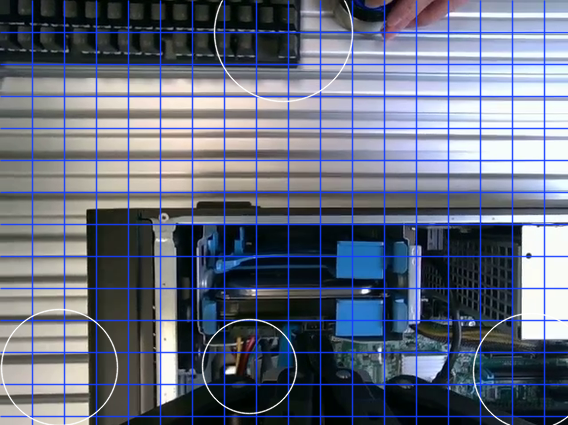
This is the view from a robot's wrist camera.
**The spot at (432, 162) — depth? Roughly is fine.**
Roughly 35 cm.

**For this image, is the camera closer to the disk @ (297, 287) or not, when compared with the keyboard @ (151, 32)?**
Yes.

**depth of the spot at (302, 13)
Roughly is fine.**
Roughly 34 cm.

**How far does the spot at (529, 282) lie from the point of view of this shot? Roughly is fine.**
Roughly 18 cm.

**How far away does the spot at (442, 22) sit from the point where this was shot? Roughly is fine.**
Roughly 35 cm.

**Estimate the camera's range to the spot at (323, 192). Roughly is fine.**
Roughly 35 cm.

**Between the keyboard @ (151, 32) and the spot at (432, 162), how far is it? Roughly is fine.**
Roughly 29 cm.

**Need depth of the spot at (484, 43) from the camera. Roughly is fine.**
Roughly 35 cm.

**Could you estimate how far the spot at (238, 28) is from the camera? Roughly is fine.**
Roughly 31 cm.

